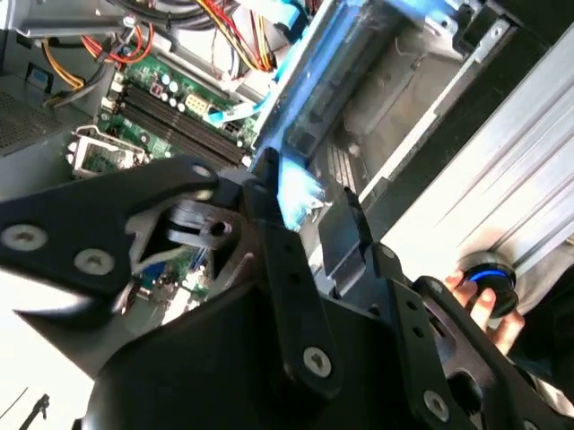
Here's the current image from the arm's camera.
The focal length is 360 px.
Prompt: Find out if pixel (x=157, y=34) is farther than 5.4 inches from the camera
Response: Yep

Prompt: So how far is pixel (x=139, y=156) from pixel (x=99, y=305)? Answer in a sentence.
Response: The direct distance between pixel (x=139, y=156) and pixel (x=99, y=305) works out to 13.6 inches.

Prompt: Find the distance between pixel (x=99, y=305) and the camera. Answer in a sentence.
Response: The picture puts pixel (x=99, y=305) at a depth of 2.5 inches.

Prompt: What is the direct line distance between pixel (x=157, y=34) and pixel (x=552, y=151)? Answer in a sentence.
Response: As the crow flies, pixel (x=157, y=34) to pixel (x=552, y=151) is 16.2 inches.

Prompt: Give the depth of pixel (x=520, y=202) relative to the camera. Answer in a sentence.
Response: Pixel (x=520, y=202) sits 15.4 inches from the camera.

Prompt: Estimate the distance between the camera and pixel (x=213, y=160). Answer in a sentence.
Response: The range from the camera to pixel (x=213, y=160) is 14.6 inches.

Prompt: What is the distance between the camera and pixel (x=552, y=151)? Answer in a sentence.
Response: Pixel (x=552, y=151) lies at roughly 14.3 inches from the camera.

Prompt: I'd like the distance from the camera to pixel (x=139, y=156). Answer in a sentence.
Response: Measured from the camera, pixel (x=139, y=156) is 14.8 inches away.

